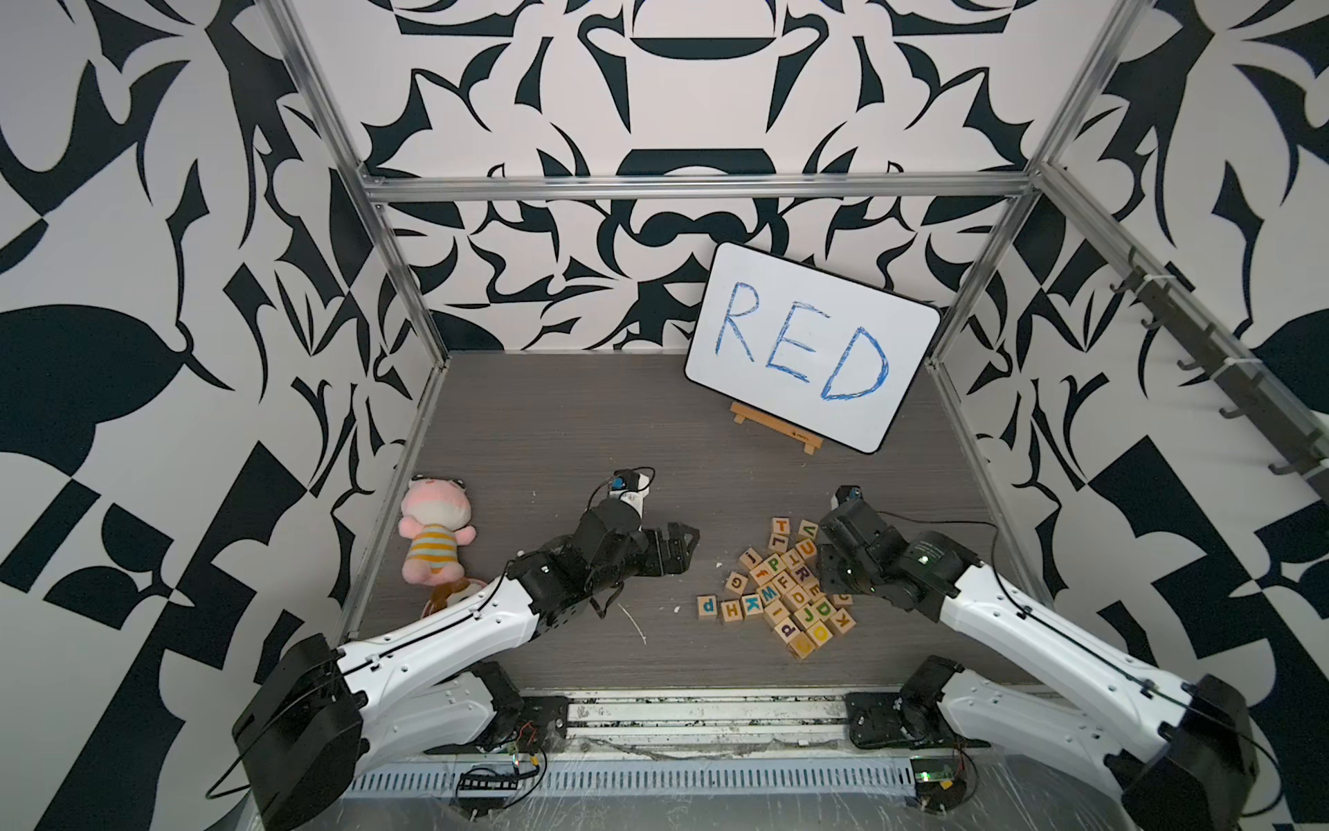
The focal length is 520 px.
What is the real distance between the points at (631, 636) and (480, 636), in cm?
37.9
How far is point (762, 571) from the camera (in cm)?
87.5
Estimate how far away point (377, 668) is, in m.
0.449
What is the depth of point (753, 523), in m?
0.956
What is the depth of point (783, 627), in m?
0.818
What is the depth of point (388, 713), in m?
0.454
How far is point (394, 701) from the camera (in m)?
0.453
